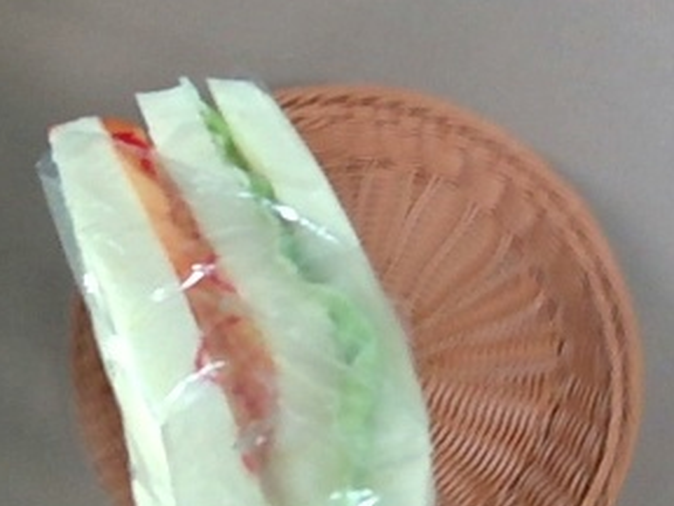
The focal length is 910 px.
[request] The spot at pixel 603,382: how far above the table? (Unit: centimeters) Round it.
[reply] Its height is 5cm.
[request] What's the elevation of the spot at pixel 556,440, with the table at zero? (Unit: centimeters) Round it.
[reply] Its height is 2cm.
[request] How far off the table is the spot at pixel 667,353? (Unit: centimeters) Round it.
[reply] Its height is 0cm.
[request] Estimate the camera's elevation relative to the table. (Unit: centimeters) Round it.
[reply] It's 48cm up.
